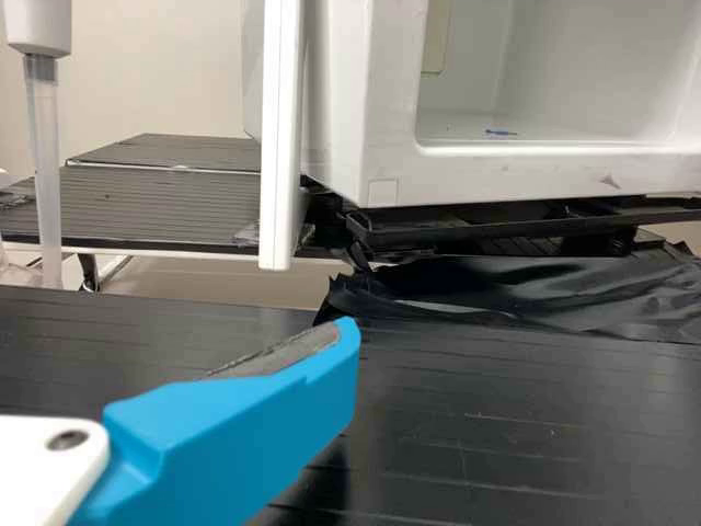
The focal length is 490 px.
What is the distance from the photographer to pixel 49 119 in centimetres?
29.7

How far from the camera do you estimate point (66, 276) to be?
0.33 metres

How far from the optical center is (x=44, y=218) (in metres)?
0.30

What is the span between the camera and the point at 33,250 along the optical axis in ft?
1.15
